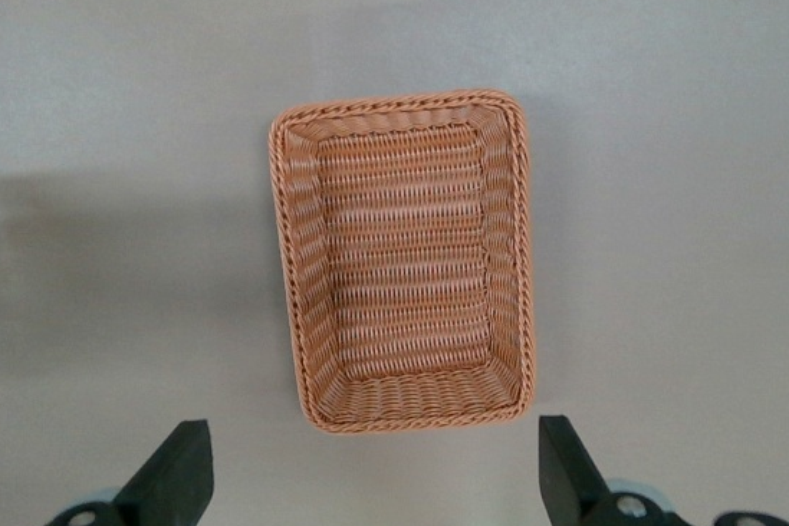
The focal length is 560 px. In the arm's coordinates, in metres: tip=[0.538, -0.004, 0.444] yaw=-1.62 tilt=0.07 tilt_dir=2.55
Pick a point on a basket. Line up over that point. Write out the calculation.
Basket: at (401, 193)
Where the gripper would land: (414, 208)
Gap right in the image ≈ -0.014 m
Gap up in the image ≈ 0.015 m
Image right, in the arm's axes = (cos(yaw), sin(yaw)) = (cos(-1.62), sin(-1.62)) = (-0.049, -0.999)
Image up, in the arm's axes = (-sin(yaw), cos(yaw)) = (0.999, -0.049)
Move = gap right · image right + gap up · image up = -0.014 · (-0.049, -0.999) + 0.015 · (0.999, -0.049) = (0.016, 0.013) m
Target = tip + move = (0.538, -0.004) + (0.016, 0.013) = (0.554, 0.009) m
Length of the move = √(0.016² + 0.013²) = 0.021 m
Lined up before the move (within 0.02 m)? 0.021 ≥ 0.02, so no
